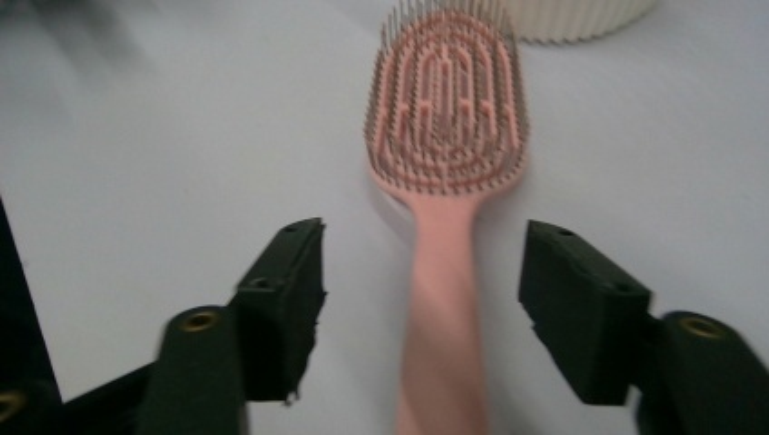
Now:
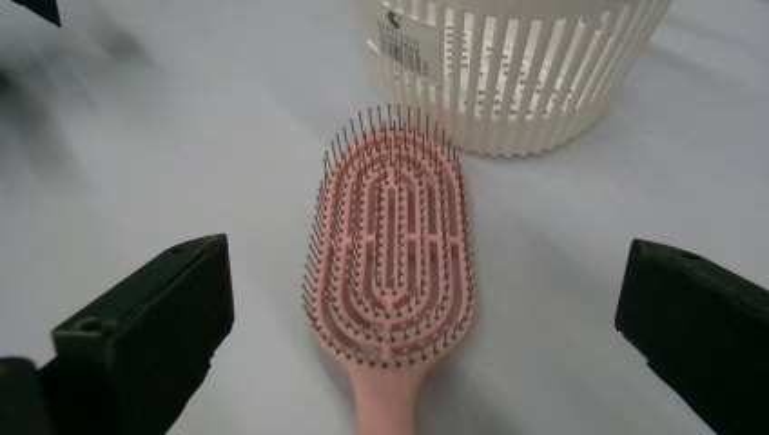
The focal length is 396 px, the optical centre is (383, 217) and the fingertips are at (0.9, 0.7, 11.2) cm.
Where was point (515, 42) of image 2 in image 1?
out of view
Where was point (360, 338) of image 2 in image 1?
[418, 175]
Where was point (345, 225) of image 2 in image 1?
[400, 94]
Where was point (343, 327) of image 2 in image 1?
[402, 169]
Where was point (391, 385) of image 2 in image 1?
[450, 208]
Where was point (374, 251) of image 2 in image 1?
[430, 113]
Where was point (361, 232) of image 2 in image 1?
[417, 99]
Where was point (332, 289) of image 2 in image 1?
[389, 142]
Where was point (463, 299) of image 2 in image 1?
[515, 152]
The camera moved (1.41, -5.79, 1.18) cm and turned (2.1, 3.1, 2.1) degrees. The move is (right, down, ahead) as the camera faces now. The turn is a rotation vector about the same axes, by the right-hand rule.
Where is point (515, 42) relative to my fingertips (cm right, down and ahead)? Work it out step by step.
In image 1: out of view, so can't triangulate
Depth by eye: about 14.6 cm
Right of the camera = (x - centre x) * depth / focal length = (515 - 383) * 14.6 / 396 = 4.9 cm
Down from the camera = (y - centre y) * depth / focal length = (42 - 217) * 14.6 / 396 = -6.5 cm
Offset = (right, down, depth) - fingertips = (4.9, -6.5, 14.6) - (0.9, 0.7, 11.2) = (4.0, -7.2, 3.4) cm
If I closed now, would that point be between the fingertips? no
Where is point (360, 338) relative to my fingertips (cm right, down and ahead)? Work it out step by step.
In image 1: (418, 175)
Lens distortion: small
With the camera's turn undone = (418, 175) rotated by (-2.1, -3.1, -2.1) degrees = (395, 189)
Parallax in y = 189 - 338 = -149 px
Pixels from centre = 189 - 217 = -28 px
Depth = (focal length * move down - pixels from centre * move ahead) / parallax = (396 * (-5.79) - (-28) * 1.18) / (-149) = (-2292.84 - (-33.04)) / (-149) = -2259.8 / (-149) = 15.2 cm
Right of the camera = (x - centre x) * depth / focal length = (360 - 383) * 15.2 / 396 = -0.9 cm
Down from the camera = (y - centre y) * depth / focal length = (338 - 217) * 15.2 / 396 = 4.6 cm
Offset = (right, down, depth) - fingertips = (-0.9, 4.6, 15.2) - (0.9, 0.7, 11.2) = (-1.8, 3.9, 4.0) cm
If I closed now, would that point be between the fingertips? no
